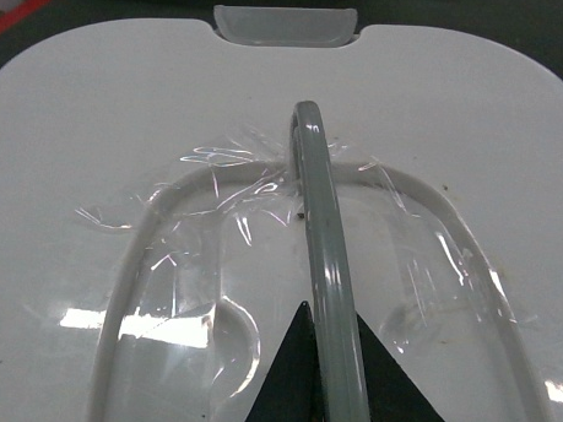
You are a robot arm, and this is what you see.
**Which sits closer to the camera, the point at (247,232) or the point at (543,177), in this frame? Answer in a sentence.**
Of the two, the point at (247,232) and the point at (543,177), the one nearest the camera is the point at (247,232).

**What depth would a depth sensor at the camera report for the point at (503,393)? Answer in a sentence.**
From the lens, the point at (503,393) is about 11.1cm away.

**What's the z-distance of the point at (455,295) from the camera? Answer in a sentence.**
The distance between the lens and the point at (455,295) is 12.8cm.

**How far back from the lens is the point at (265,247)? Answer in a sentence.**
The distance between the camera and the point at (265,247) comes out to 13.6cm.

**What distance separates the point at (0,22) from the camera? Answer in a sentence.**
The estimated depth of the point at (0,22) from the camera is 77.9cm.

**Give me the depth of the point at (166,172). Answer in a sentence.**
The point at (166,172) lies at roughly 15.5cm from the camera.

